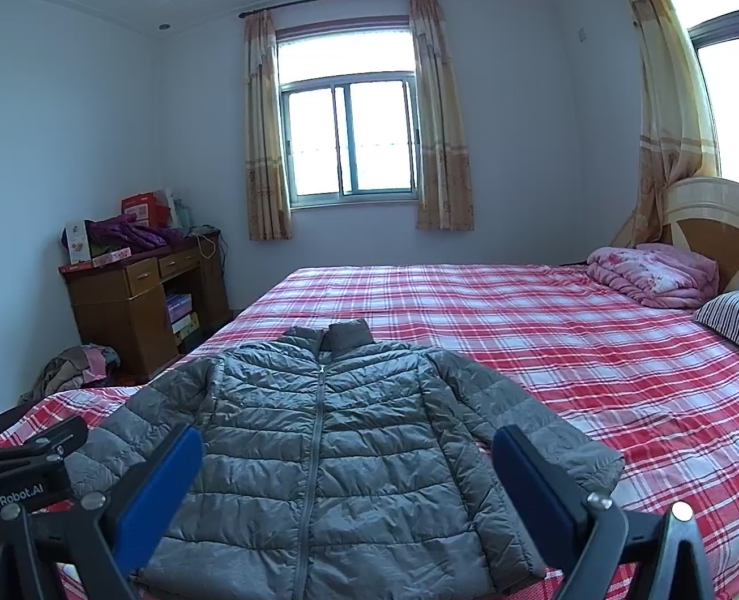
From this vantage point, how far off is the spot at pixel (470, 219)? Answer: About 2307mm from the camera.
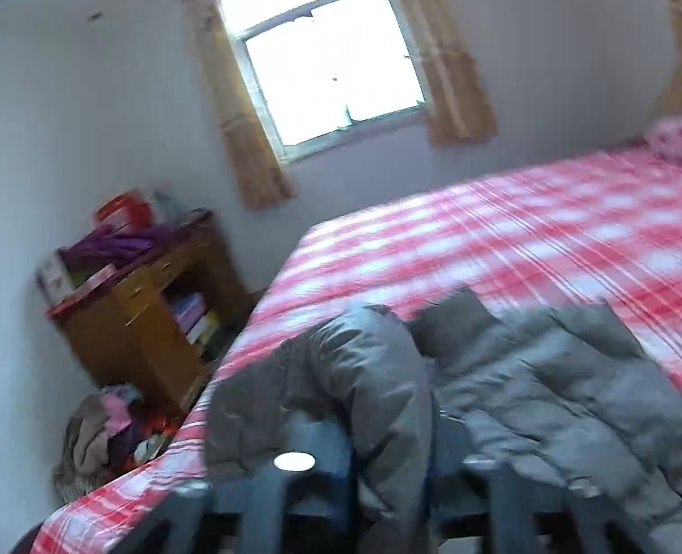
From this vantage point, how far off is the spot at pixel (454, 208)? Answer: About 1066mm from the camera.
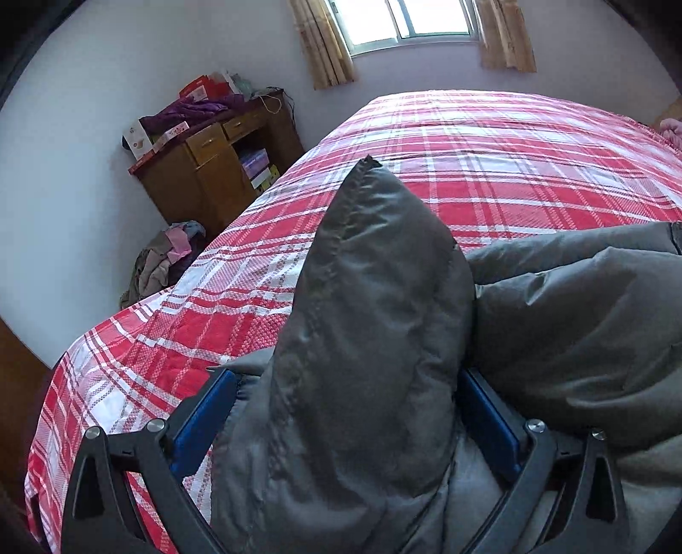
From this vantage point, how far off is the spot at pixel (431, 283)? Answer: About 84mm from the camera.
